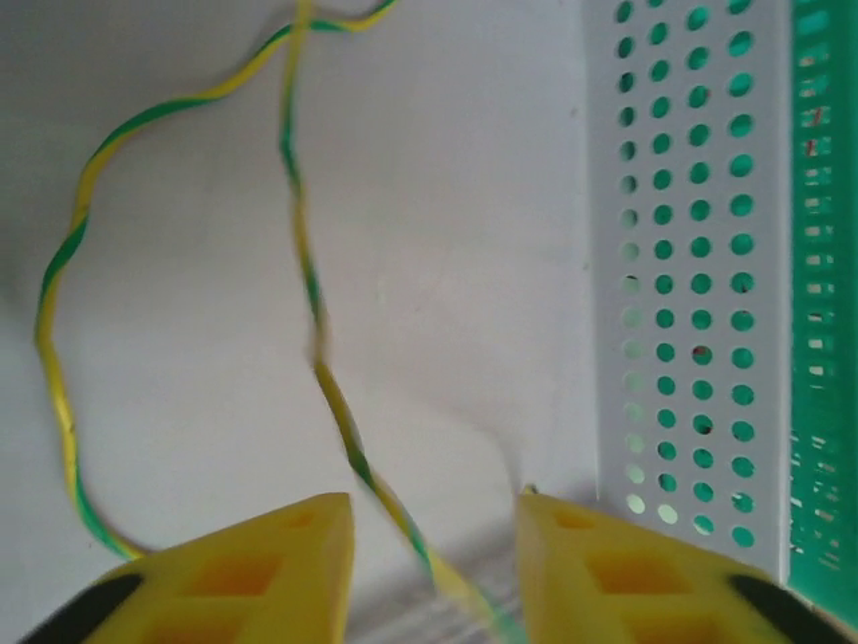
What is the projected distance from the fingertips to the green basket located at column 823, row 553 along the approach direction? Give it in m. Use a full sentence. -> The along-axis distance from the fingertips to the green basket located at column 823, row 553 works out to 0.081 m.
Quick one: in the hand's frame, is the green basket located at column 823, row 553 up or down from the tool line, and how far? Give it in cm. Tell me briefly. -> It's 10.4 cm down.
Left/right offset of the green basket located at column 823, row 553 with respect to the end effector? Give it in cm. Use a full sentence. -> The lateral offset of the green basket located at column 823, row 553 from the gripper fingertips is 15.8 cm right.
